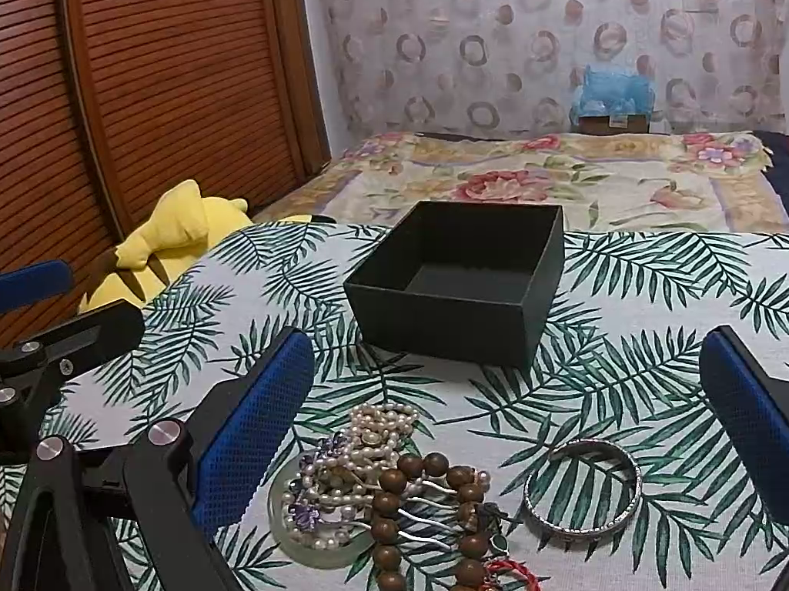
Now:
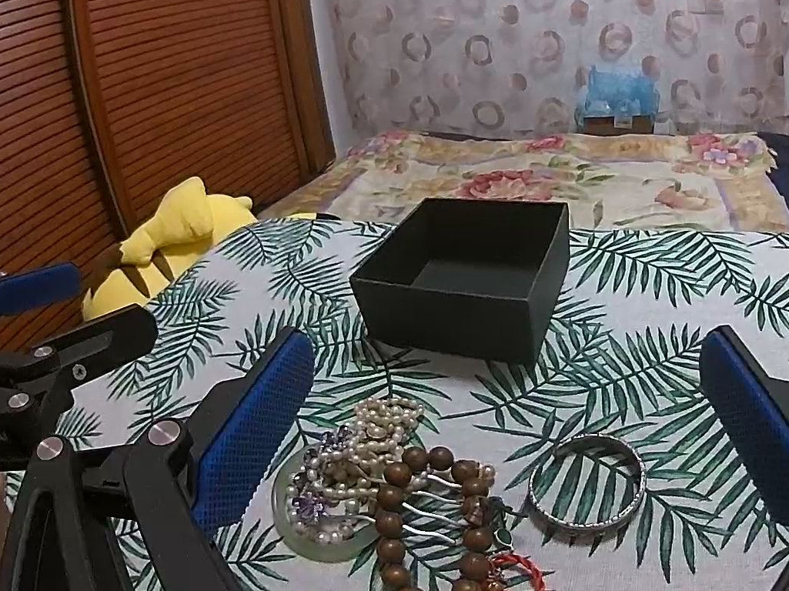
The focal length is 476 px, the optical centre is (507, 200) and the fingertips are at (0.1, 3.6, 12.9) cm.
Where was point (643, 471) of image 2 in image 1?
[639, 476]
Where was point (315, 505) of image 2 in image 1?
[311, 512]
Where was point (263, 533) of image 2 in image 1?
[260, 540]
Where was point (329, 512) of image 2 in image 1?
[325, 519]
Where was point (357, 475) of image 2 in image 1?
[352, 482]
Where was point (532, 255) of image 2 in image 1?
[526, 259]
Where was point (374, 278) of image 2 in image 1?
[367, 283]
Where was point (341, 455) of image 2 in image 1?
[336, 462]
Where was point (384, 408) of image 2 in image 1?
[379, 413]
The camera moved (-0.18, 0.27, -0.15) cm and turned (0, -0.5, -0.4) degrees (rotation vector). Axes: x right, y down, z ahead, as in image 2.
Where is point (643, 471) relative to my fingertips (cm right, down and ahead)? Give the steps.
In image 1: (639, 476)
Lens distortion: too large to triangulate
Depth by eye: about 20.2 cm
Right of the camera: about 6.7 cm
Down from the camera: about 13.5 cm
From the fingertips = (right, down, depth) - fingertips = (6.7, 13.5, 20.2) - (0.1, 3.6, 12.9) = (6.6, 9.9, 7.3) cm
Between the fingers? no
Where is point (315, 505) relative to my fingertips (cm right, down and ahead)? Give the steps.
In image 1: (311, 512)
Lens distortion: too large to triangulate
Depth by eye: about 18.8 cm
Right of the camera: about -9.7 cm
Down from the camera: about 15.3 cm
From the fingertips = (right, down, depth) - fingertips = (-9.7, 15.3, 18.8) - (0.1, 3.6, 12.9) = (-9.8, 11.7, 5.9) cm
Between the fingers? no
